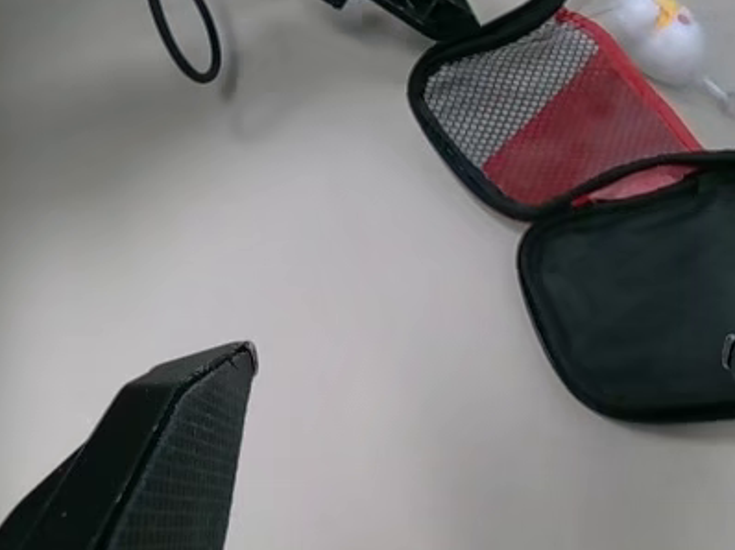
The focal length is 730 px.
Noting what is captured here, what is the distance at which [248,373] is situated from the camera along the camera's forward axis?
0.105 m

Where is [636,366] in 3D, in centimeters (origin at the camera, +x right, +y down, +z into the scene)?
(11.1, 3.8, 29.3)

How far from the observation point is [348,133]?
37.7 cm

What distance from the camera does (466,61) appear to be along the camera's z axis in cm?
41.0

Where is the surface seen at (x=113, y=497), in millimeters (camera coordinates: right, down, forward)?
(-22, 19, 64)

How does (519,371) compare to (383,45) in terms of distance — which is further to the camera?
(383,45)

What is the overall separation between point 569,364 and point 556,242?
65 mm

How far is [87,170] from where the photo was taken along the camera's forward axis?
1.169 feet

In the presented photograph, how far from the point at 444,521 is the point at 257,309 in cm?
11.6

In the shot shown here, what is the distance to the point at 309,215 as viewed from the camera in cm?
34.3

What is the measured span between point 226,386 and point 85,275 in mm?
249

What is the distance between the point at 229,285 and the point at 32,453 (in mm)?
99

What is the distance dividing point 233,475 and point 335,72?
0.337m

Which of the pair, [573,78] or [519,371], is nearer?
[519,371]

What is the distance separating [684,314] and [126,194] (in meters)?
0.259

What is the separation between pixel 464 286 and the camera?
1.056ft

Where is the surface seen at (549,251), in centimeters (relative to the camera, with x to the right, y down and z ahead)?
(8.3, -1.0, 32.9)

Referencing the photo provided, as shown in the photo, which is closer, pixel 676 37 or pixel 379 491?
pixel 379 491

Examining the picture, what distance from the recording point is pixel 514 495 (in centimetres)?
26.3

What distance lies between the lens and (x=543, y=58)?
410 mm

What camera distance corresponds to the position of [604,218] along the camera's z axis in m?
0.341
